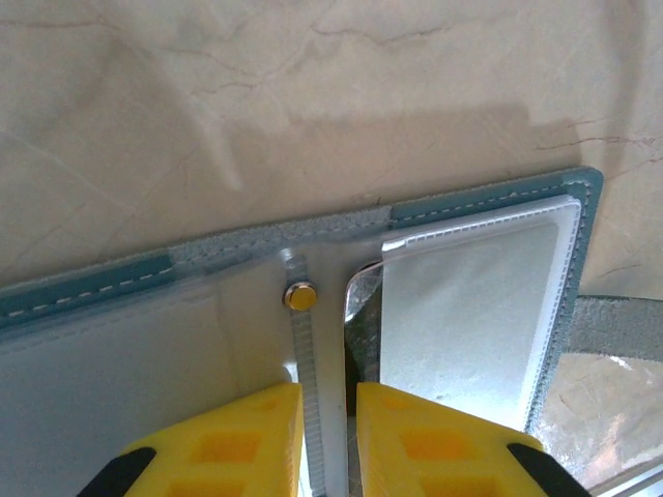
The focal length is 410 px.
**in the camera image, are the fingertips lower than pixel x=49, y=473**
No

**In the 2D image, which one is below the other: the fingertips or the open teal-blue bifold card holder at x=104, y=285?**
The fingertips

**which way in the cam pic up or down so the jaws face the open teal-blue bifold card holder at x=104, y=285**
Up

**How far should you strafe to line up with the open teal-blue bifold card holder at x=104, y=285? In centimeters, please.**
Left 3.9 centimeters

